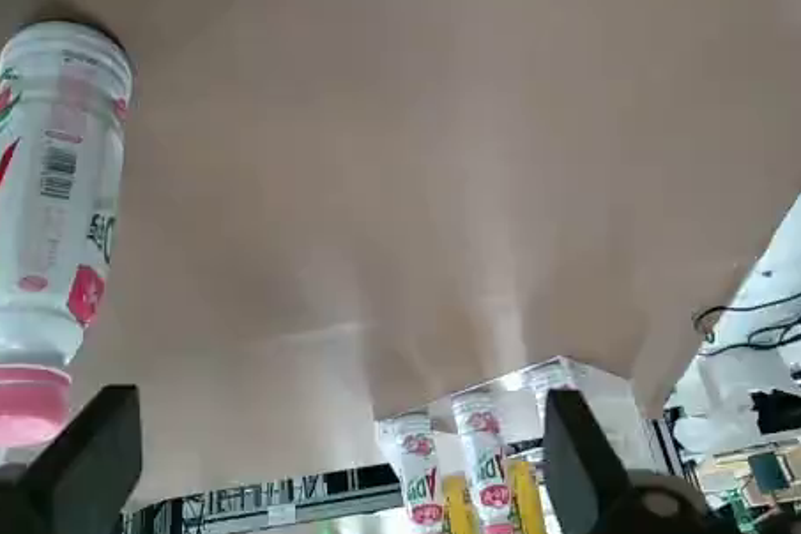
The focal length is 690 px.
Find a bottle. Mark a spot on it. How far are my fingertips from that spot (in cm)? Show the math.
Where the fingertips would meet: pixel (347, 396), depth ≈ 15.6 cm
Bottle: pixel (43, 216), depth ≈ 29.3 cm
Forward = object depth − fingertip depth = 29.3 − 15.6 = 13.7 cm
Right of the fingertips ≈ -13.8 cm
Down from the fingertips ≈ -3.2 cm
Distance = √(forward² + right² + down²) = √(13.7² + (-13.8)² + (-3.2)²) = 19.7 cm
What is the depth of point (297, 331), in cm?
74.5
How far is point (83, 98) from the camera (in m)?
0.335
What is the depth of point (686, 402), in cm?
118.3
